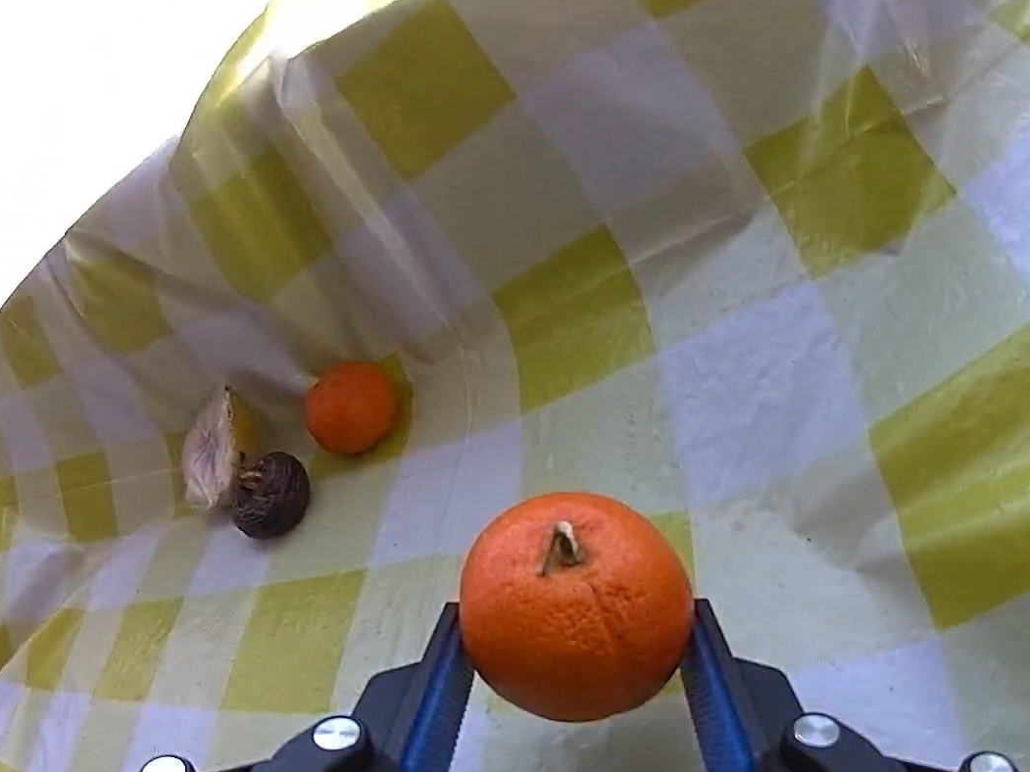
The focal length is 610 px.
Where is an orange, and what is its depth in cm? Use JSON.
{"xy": [573, 610], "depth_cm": 9.7}
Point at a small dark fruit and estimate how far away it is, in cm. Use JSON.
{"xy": [274, 491], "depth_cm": 23.1}
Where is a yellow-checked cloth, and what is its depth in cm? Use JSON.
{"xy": [927, 252], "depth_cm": 14.4}
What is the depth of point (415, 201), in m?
0.22
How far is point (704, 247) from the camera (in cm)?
19.8
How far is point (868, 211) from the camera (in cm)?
16.0
